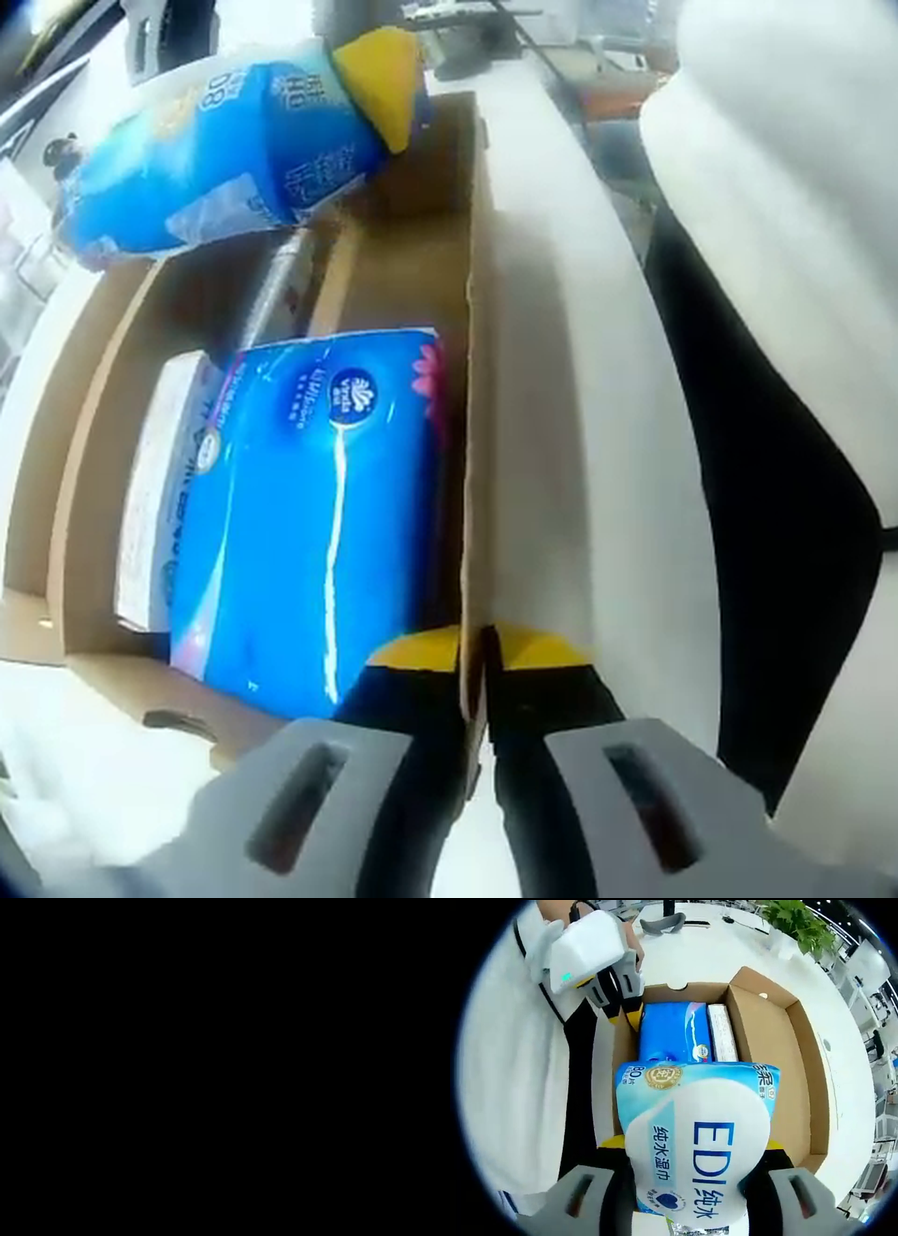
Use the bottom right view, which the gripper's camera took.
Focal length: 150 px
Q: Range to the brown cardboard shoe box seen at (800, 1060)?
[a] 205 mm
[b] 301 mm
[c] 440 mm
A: [a]
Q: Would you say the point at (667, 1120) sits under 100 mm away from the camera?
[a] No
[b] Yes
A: [b]
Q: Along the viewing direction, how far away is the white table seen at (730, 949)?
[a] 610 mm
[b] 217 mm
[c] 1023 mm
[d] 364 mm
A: [d]
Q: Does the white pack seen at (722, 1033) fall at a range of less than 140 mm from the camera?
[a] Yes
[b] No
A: [b]
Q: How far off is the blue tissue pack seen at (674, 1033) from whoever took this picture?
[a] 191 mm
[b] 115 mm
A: [a]
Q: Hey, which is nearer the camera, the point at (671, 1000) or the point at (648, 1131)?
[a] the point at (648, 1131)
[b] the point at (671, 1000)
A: [a]
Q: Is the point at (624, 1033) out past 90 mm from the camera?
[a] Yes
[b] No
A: [a]
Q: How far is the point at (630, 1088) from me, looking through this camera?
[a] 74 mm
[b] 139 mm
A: [a]
